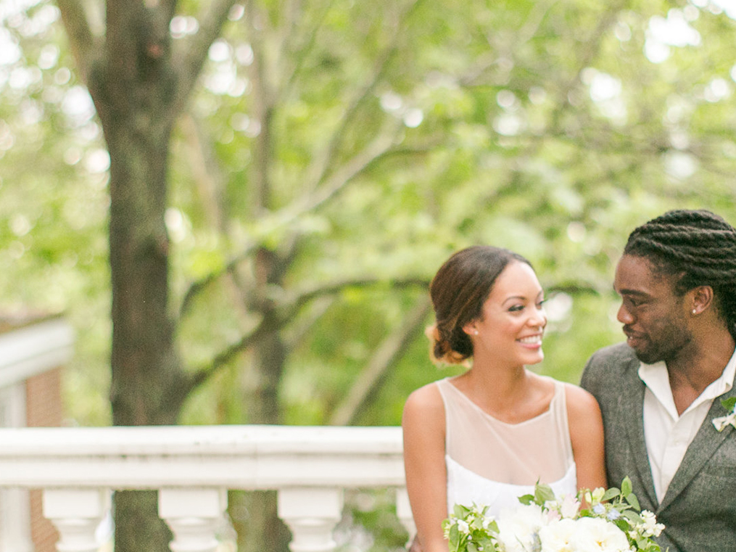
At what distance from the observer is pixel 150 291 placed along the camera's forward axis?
23.6 ft

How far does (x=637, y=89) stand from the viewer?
867cm

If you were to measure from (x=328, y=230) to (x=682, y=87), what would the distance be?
4.41 m

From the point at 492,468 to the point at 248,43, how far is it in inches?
310

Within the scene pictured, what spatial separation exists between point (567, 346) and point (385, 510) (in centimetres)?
291

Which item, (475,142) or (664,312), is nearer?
(664,312)

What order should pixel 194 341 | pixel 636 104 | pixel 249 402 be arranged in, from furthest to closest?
pixel 194 341, pixel 249 402, pixel 636 104

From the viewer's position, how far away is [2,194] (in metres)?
11.2

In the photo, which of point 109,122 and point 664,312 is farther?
point 109,122

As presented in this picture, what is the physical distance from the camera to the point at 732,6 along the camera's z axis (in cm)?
724

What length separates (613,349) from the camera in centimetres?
302

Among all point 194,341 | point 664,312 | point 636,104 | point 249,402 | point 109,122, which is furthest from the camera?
point 194,341

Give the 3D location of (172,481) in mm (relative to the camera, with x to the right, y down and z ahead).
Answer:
(-514, 539, 2834)

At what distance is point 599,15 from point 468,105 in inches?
49.2

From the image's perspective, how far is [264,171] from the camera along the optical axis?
10316 millimetres

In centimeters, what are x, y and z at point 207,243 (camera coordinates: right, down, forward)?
(-113, -23, 757)

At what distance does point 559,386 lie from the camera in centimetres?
293

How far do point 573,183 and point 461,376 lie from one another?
237 inches

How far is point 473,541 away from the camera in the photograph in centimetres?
247

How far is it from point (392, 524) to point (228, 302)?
3.71 metres

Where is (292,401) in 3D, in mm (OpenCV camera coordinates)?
(-983, 1636, 14079)

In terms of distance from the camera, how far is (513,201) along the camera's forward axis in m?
9.41

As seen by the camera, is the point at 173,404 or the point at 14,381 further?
the point at 14,381
